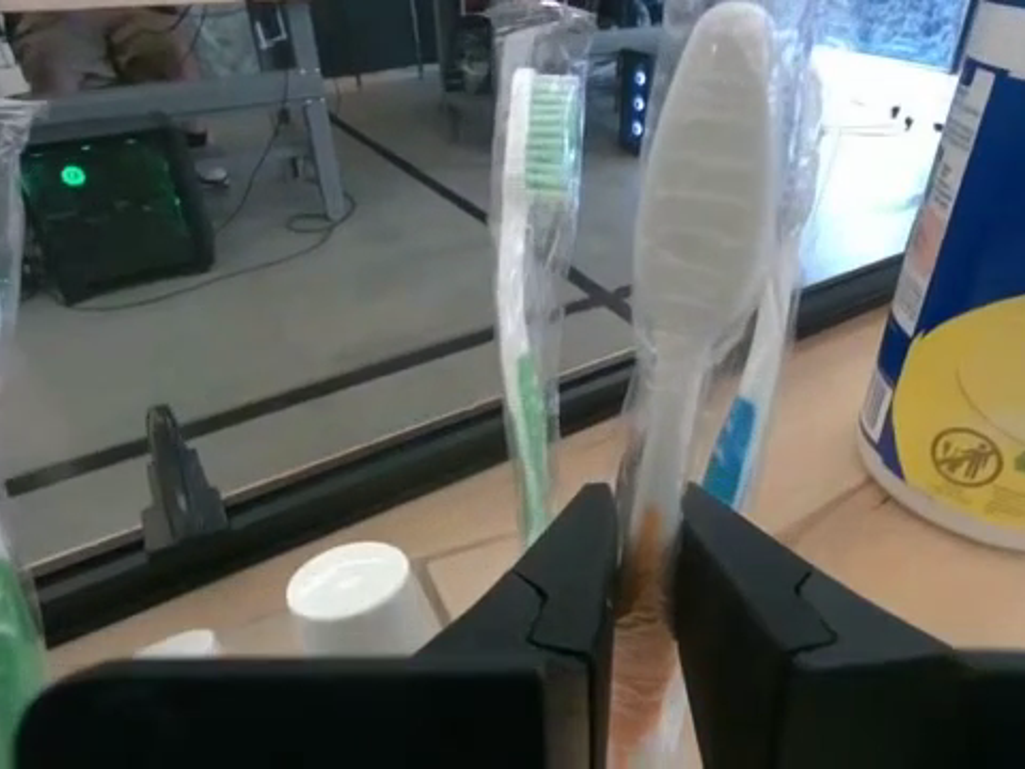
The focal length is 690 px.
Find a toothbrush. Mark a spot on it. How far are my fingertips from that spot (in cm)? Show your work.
Where the fingertips would meet: at (645, 511), depth ≈ 11.0 cm
Toothbrush: at (541, 171), depth ≈ 15.4 cm
Ahead = object depth − fingertip depth = 15.4 − 11.0 = 4.4 cm
Right of the fingertips ≈ -1.9 cm
Down from the fingertips ≈ -6.8 cm
Straight-line distance = √(ahead² + right² + down²) = √(4.4² + (-1.9)² + (-6.8)²) = 8.3 cm
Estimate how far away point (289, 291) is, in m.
2.444
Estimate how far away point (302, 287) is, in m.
2.460
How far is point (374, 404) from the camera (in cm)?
188.6
